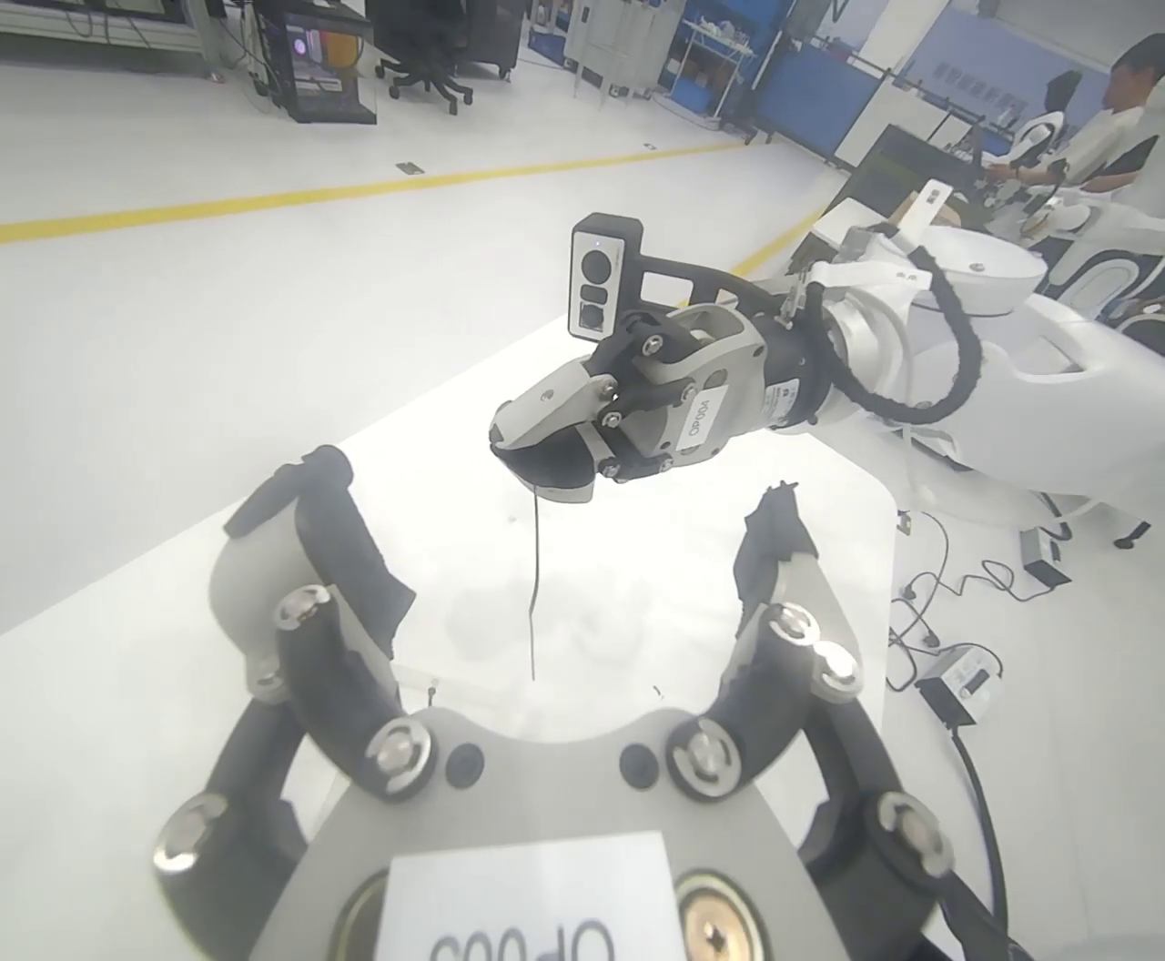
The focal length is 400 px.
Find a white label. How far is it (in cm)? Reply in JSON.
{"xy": [584, 899], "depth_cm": 4.5}
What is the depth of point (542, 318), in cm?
180.3
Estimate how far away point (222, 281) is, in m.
1.394
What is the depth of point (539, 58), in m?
4.210
